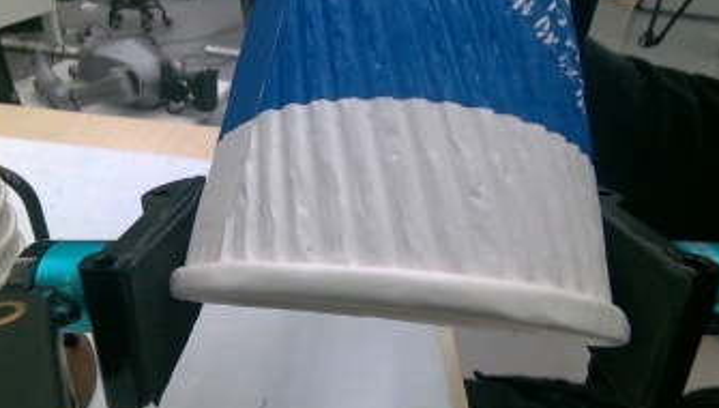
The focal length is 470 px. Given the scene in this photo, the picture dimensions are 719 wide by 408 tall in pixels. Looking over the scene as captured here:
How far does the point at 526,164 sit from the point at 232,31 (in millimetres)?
3290

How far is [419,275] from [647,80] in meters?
0.304

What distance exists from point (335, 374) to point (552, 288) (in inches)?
9.90

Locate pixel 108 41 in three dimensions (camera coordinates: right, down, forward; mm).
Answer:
(-1056, -681, 1883)

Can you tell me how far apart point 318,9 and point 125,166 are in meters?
0.450

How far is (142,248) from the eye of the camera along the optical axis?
7.3cm

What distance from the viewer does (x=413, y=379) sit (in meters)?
0.299

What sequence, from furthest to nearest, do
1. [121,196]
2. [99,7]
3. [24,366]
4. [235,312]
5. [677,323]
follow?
[99,7] → [121,196] → [235,312] → [677,323] → [24,366]

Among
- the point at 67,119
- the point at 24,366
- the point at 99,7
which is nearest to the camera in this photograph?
the point at 24,366

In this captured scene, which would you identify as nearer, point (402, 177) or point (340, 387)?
point (402, 177)

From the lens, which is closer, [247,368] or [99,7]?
[247,368]

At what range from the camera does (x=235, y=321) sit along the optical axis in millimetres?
317

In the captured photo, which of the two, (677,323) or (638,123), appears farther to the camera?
(638,123)

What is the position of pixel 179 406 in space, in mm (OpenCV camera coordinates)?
(-103, 116, 261)

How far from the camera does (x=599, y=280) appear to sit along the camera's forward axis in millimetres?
73

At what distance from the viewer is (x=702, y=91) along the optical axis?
0.308m

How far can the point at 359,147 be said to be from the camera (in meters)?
0.068

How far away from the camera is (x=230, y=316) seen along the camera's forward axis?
32.0cm

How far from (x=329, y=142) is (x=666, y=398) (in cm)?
6.9

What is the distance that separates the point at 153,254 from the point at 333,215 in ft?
0.105

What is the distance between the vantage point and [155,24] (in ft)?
9.708

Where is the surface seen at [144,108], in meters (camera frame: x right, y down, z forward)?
(-0.868, -0.386, 1.826)

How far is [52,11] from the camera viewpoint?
87.48 inches
